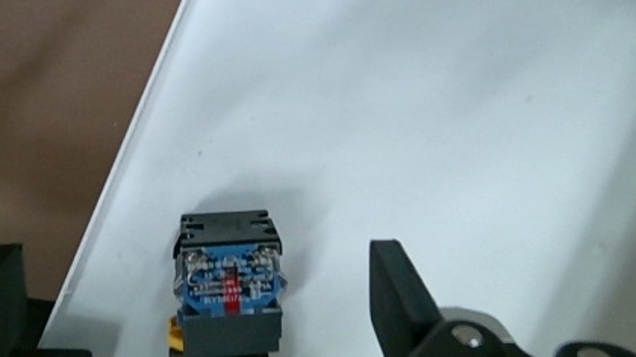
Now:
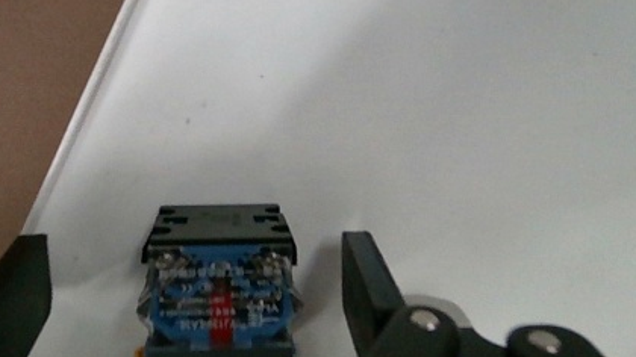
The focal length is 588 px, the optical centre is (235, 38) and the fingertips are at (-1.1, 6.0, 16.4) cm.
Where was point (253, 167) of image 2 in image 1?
[248, 183]
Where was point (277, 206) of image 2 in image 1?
[266, 212]
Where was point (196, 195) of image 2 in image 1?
[207, 206]
